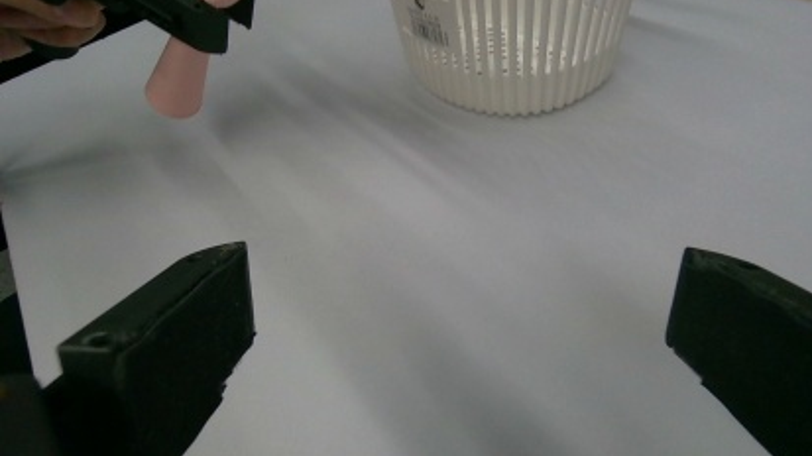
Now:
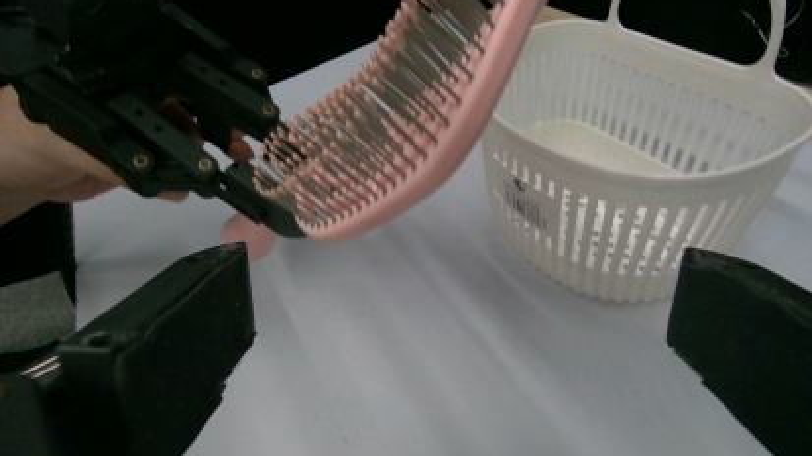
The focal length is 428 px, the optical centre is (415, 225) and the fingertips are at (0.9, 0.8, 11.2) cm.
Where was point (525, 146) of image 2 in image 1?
out of view
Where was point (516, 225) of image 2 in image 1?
[425, 55]
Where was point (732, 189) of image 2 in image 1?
out of view
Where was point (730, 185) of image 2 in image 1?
out of view
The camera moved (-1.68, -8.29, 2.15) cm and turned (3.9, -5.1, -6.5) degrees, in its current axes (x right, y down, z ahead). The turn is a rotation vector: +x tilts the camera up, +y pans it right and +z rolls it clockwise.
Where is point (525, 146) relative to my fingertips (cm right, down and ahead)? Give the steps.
Same point in image 1: out of view, so can't triangulate
Estimated depth ~ 19.4 cm
Right of the camera = (x - centre x) * depth / focal length = (525 - 415) * 19.4 / 428 = 5.0 cm
Down from the camera = (y - centre y) * depth / focal length = (146 - 225) * 19.4 / 428 = -3.6 cm
From the fingertips = (right, down, depth) - fingertips = (5.0, -3.6, 19.4) - (0.9, 0.8, 11.2) = (4.1, -4.4, 8.2) cm
Between the fingers? no
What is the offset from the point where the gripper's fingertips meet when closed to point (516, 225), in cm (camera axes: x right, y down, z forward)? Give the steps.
Same point in image 1: (425, 55)
Lens distortion: small
Without the rotation = (425, 55) rotated by (-3.9, 5.1, 6.5) degrees = (480, 91)
Shift in y = 91 - 225 = -134 px
Pixels from centre = 91 - 225 = -134 px
Depth = (focal length * move down - pixels from centre * move ahead) / shift = (428 * (-8.29) - (-134) * 2.15) / (-134) = (-3548.12 - (-288.1)) / (-134) = -3260.02 / (-134) = 24.3 cm
Right of the camera = (x - centre x) * depth / focal length = (516 - 415) * 24.3 / 428 = 5.7 cm
Down from the camera = (y - centre y) * depth / focal length = (225 - 225) * 24.3 / 428 = 0.0 cm
From the fingertips = (right, down, depth) - fingertips = (5.7, 0.0, 24.3) - (0.9, 0.8, 11.2) = (4.8, -0.8, 13.1) cm
Between the fingers? no
